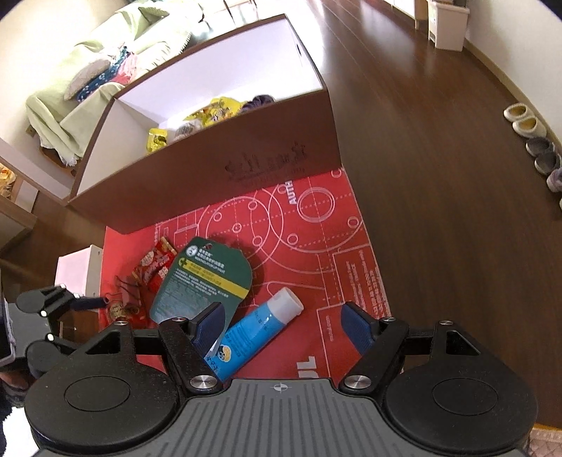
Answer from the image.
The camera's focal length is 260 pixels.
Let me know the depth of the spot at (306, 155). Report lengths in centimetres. 26.4 cm.
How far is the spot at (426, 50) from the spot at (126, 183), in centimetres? 205.2 cm.
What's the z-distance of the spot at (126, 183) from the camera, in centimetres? 25.8 cm.
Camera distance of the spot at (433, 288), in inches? 32.0 in.
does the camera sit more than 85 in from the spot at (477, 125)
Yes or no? No.
